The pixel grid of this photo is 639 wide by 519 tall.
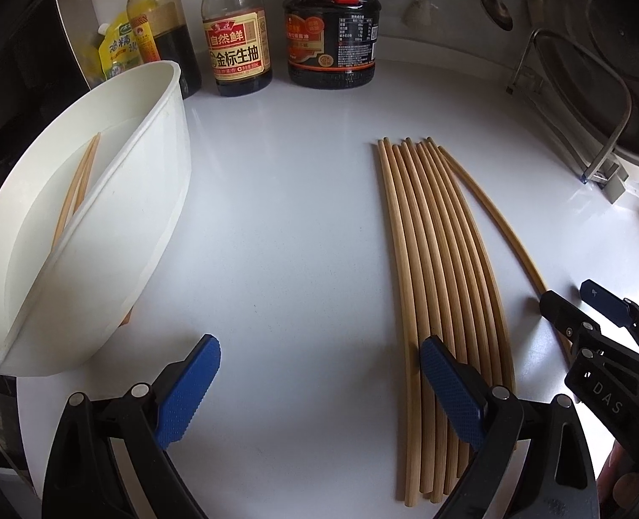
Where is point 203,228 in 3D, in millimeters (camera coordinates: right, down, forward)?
(-75, -20, 155)

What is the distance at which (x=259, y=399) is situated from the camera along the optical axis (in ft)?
0.36

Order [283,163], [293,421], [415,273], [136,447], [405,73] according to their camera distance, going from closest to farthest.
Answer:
[136,447]
[293,421]
[415,273]
[283,163]
[405,73]

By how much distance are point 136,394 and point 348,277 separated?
0.376ft

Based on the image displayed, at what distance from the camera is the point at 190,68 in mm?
225

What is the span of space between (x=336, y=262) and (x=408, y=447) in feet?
0.35

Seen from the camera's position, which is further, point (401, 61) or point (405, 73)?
point (401, 61)

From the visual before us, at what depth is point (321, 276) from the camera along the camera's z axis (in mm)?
139

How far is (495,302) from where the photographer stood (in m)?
0.13

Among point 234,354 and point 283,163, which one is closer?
point 234,354

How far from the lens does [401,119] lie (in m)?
0.21

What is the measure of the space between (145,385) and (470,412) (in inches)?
4.21

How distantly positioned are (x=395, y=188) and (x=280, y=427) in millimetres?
157

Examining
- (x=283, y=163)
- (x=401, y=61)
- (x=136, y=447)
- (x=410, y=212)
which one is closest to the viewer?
(x=136, y=447)

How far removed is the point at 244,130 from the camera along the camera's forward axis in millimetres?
203

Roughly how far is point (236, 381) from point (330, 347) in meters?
0.05

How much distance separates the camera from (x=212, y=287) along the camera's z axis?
0.448ft

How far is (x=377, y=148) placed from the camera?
0.19 meters

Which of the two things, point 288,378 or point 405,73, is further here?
point 405,73

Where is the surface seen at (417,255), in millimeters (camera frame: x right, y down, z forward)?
(56, -3, 140)

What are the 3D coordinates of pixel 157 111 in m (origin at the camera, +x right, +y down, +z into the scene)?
(-0.076, -0.070, 0.089)

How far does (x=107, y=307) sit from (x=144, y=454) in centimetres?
9.0

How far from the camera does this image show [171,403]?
2.49 inches
